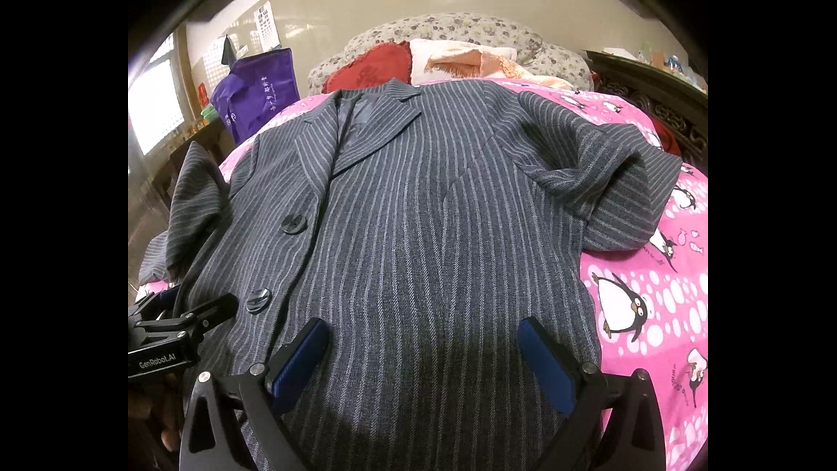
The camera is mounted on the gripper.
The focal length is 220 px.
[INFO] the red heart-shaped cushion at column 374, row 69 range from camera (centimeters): 62
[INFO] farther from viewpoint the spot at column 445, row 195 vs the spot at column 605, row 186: spot at column 445, row 195
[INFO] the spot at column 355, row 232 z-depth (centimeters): 14
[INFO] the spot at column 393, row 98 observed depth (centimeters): 24
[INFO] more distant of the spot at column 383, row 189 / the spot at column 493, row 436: spot at column 383, row 189
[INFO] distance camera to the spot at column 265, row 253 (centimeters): 14
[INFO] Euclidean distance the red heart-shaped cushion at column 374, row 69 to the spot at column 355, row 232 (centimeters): 86
